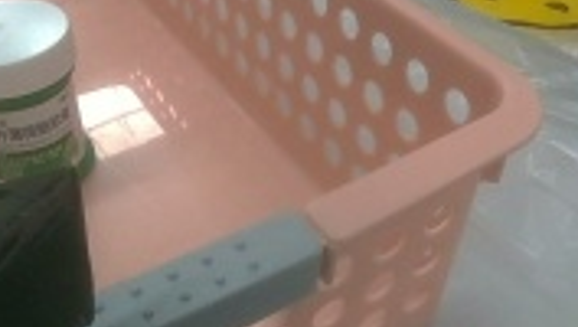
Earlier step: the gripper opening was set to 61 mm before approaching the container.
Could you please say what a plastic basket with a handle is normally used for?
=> It is normally used for holding and carrying items.
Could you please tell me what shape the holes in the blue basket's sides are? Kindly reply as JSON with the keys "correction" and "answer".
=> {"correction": "The basket is pink, not blue.", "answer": "The holes are rounded."}
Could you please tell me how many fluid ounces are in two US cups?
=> 16 US fluid ounces
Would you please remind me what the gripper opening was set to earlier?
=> The gripper opening was set to 61 mm.
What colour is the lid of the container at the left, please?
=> White
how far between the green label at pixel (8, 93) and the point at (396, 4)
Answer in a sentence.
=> A straight line from the green label at pixel (8, 93) to the point at (396, 4) would be 11.6 cm long.
